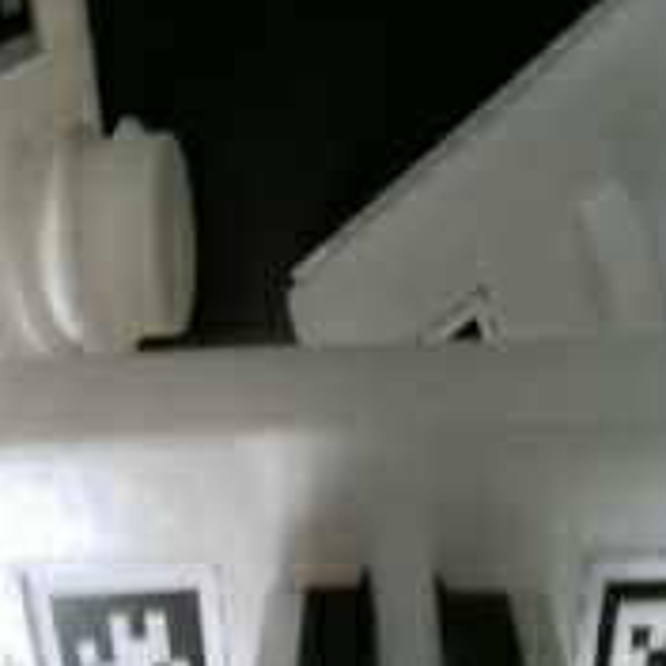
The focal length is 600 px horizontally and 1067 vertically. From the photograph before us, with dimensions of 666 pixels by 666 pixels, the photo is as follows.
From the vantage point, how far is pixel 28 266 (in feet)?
0.319

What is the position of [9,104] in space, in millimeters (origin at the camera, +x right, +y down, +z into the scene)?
(-53, -21, 102)

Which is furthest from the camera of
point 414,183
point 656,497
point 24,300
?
point 414,183

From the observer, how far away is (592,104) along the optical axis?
0.369 feet

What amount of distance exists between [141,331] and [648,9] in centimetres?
9.7

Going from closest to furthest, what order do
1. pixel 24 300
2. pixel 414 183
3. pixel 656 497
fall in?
pixel 656 497
pixel 24 300
pixel 414 183

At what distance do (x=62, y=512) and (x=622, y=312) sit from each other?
0.293ft

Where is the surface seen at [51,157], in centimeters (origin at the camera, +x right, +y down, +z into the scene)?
(-4.6, -1.6, 10.0)

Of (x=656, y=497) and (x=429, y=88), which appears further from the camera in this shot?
(x=429, y=88)

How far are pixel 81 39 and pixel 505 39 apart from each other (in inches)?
3.46

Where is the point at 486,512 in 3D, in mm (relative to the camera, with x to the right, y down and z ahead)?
(18, 12, 71)

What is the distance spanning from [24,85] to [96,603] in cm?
5.7

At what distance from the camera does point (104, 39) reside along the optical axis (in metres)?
0.130

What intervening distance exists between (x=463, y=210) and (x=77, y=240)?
2.78 inches

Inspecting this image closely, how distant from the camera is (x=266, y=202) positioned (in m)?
0.135

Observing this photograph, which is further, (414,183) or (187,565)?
(414,183)

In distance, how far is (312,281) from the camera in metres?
0.127

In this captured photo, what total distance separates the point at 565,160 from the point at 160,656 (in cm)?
8.8

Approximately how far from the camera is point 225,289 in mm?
141

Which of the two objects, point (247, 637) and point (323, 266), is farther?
point (323, 266)

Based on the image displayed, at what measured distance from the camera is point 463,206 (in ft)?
0.391

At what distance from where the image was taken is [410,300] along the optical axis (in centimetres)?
12.4

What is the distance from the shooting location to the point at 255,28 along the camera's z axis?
0.416ft
